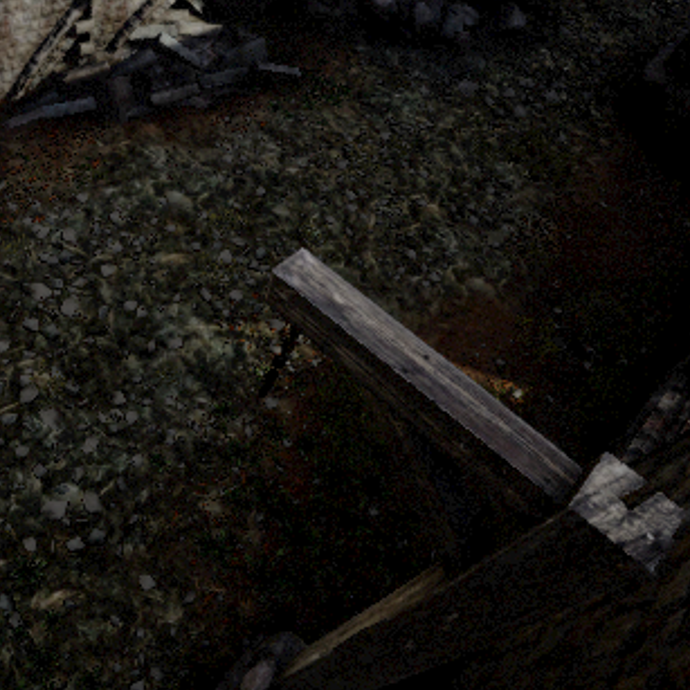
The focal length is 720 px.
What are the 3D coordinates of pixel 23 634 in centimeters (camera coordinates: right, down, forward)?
(-273, 245, 581)

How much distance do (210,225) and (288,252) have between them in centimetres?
102

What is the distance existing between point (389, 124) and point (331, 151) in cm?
112

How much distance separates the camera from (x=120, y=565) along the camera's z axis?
639cm

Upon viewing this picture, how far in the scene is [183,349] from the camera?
25.1 ft

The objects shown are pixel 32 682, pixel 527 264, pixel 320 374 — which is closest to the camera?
pixel 32 682

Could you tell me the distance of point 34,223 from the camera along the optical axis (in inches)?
308

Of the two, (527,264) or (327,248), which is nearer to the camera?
(327,248)

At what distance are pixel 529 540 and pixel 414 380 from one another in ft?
2.11

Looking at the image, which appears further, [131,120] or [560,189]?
[560,189]

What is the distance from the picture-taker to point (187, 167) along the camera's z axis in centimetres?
894

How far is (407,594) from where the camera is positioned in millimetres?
3591

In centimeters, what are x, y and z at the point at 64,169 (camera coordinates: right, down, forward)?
(-349, -219, 833)

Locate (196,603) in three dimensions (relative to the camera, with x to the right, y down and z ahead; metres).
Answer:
(-1.37, 2.31, 6.48)

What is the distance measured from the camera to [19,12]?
7.93m

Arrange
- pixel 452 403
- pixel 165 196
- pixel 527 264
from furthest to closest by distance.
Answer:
pixel 527 264 > pixel 165 196 > pixel 452 403

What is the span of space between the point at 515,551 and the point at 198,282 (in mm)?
6031

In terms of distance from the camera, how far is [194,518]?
22.4 ft

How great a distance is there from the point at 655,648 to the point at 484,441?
2575 millimetres

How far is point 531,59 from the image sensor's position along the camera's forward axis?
40.2 feet

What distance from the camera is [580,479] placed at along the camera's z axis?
2584 mm

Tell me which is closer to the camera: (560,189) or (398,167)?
(398,167)

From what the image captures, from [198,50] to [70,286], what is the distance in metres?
4.19
